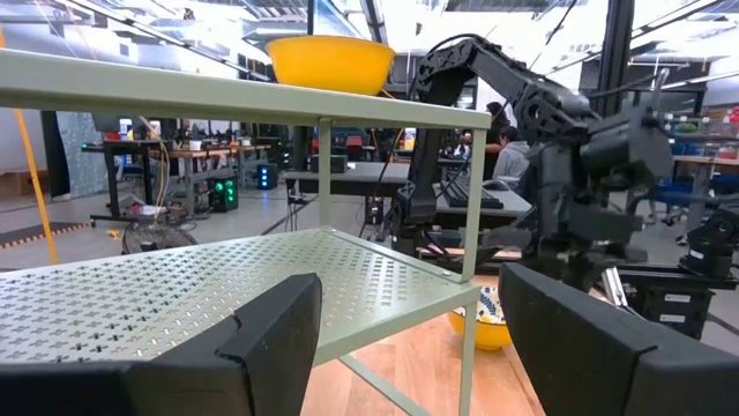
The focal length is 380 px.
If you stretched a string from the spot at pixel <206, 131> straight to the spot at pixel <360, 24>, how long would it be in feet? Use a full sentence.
The spot at pixel <360, 24> lies at a distance from the spot at pixel <206, 131> of about 6.6 feet.
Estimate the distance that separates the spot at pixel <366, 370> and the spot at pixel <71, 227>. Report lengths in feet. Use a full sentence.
A string stretched from the spot at pixel <366, 370> to the spot at pixel <71, 227> would measure 14.8 feet.
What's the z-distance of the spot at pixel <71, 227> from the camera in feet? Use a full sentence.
The spot at pixel <71, 227> is at a depth of 12.2 feet.
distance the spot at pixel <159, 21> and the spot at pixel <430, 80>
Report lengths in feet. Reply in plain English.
Straight-line distance, the spot at pixel <159, 21> to the spot at pixel <430, 80>: 14.7 feet.
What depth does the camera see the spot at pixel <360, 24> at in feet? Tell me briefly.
The spot at pixel <360, 24> sits 12.3 feet from the camera.
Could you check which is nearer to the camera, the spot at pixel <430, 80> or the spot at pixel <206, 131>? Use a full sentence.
In the depth comparison of the spot at pixel <430, 80> and the spot at pixel <206, 131>, the closer one is the spot at pixel <430, 80>.
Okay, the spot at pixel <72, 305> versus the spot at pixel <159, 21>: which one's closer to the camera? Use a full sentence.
In this photo, of the spot at pixel <72, 305> and the spot at pixel <159, 21>, the one closer to the camera is the spot at pixel <72, 305>.
